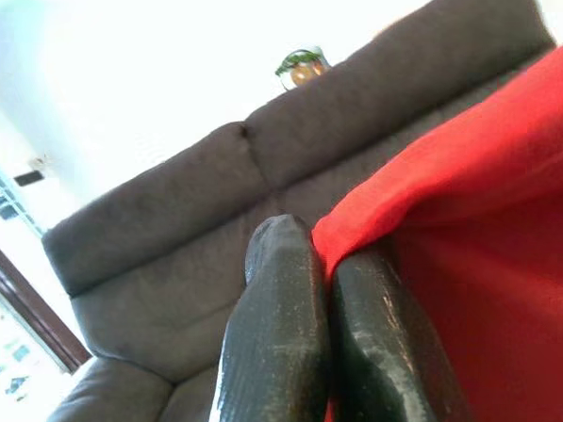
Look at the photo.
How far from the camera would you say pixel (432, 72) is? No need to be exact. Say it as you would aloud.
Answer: thirty-two inches
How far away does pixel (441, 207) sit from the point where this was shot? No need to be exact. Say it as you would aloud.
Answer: three inches
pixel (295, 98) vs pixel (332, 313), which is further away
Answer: pixel (295, 98)
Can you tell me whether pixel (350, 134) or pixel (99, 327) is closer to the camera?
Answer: pixel (350, 134)
